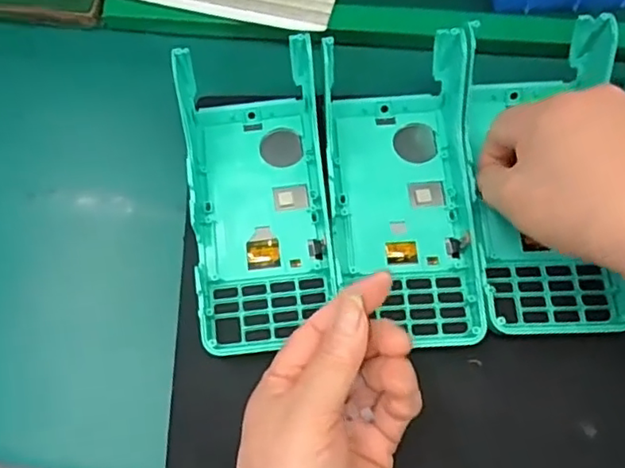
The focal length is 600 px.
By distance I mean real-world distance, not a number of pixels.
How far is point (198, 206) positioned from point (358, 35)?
0.512 feet

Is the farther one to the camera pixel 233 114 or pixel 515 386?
pixel 233 114

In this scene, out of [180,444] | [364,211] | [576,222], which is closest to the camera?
[576,222]

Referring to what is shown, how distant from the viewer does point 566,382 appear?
0.315 metres

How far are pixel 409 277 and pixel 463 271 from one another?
29mm

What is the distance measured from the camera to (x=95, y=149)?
2.046ft

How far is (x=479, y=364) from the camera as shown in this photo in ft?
1.055

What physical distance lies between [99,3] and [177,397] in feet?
0.897

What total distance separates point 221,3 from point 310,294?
215 millimetres

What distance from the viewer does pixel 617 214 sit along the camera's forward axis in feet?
0.844

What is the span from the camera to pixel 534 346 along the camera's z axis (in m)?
0.320

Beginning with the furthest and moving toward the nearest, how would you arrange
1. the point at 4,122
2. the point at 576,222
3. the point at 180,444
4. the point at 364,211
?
1. the point at 4,122
2. the point at 364,211
3. the point at 180,444
4. the point at 576,222

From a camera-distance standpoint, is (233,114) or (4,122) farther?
(4,122)

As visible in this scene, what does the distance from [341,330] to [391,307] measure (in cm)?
7.0

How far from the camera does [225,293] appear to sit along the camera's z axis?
1.107 feet

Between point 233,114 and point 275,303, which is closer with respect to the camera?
point 275,303

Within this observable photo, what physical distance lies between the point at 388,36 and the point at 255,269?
0.585 feet

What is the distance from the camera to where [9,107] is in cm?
57.5

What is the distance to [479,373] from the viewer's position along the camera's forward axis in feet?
1.055

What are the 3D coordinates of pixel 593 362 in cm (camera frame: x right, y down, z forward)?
(14.2, 6.5, 31.3)

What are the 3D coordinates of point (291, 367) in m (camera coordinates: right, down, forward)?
(-0.010, 0.061, 0.274)

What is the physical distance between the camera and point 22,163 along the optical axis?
59.0 cm

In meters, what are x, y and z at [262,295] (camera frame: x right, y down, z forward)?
(-0.028, 0.034, 0.334)
